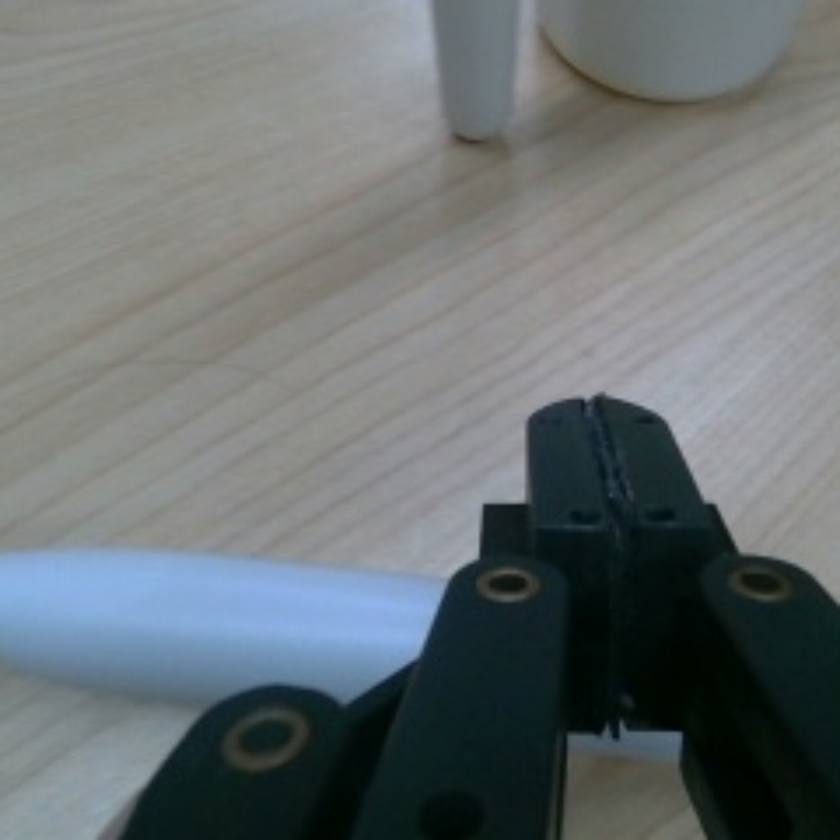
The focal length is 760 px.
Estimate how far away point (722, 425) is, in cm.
16.1
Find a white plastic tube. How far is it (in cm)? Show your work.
Pixel: (120, 614)
Endpoints: (98, 683), (108, 551)
Size in the image = √((108 - 98)² + (683 - 551)²) = 132 px
Real size ≈ 2.2 cm
Distance from the camera = focal length · real size / size in the image = 760 · 2.2 / 132 = 12.7 cm
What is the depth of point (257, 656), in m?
0.102
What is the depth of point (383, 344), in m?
0.165
